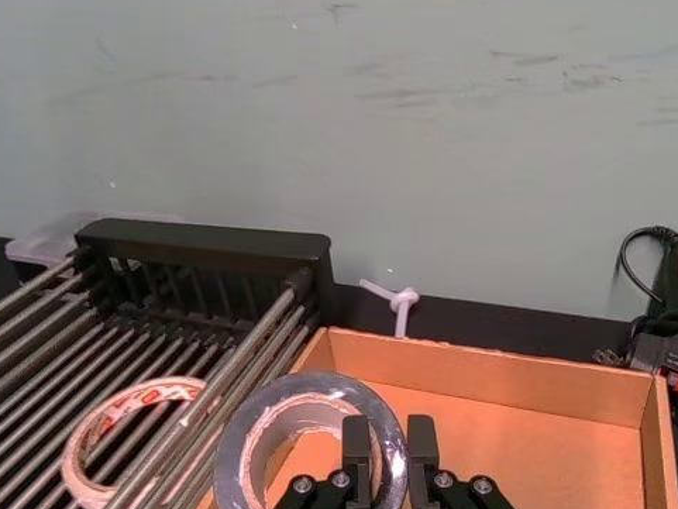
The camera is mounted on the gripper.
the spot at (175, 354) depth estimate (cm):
41
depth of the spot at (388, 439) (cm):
18
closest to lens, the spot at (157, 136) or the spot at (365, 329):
spot at (365, 329)
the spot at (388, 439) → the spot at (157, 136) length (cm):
41
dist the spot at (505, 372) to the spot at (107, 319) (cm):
32
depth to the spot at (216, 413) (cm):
27
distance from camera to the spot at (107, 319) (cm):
46
